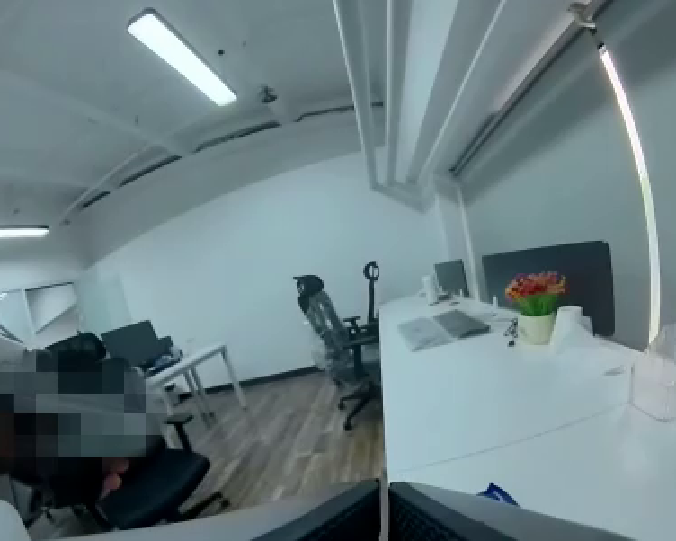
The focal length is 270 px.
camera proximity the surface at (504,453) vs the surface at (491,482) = The surface at (491,482).
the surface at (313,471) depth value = 53 in.
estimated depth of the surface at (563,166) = 36 in.
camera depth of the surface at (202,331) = 139 in.
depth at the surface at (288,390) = 116 in.
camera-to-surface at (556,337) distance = 20 in.
